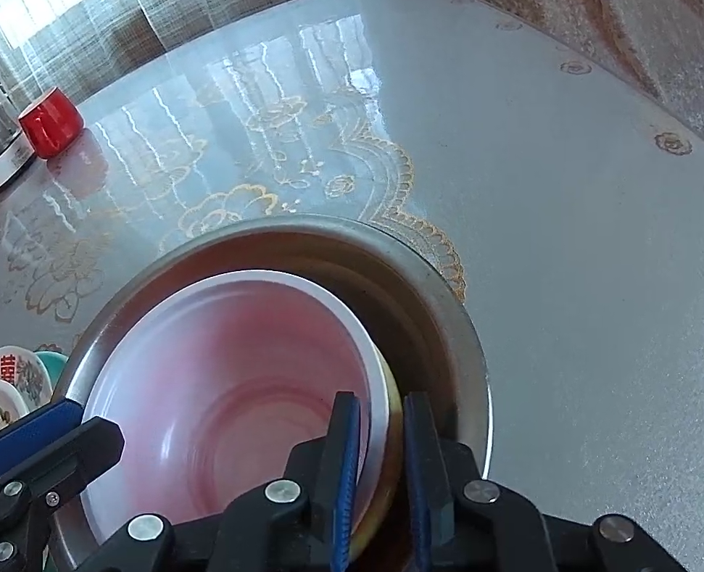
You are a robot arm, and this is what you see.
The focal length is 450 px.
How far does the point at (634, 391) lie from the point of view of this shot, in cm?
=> Around 15.2 centimeters.
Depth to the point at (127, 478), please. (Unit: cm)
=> Around 14.8 centimeters.
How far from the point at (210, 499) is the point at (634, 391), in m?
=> Around 0.180 meters.
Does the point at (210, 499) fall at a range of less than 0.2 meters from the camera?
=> Yes.
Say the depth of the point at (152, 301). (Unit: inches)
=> Around 7.5 inches.
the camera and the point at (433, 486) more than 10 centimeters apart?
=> No.
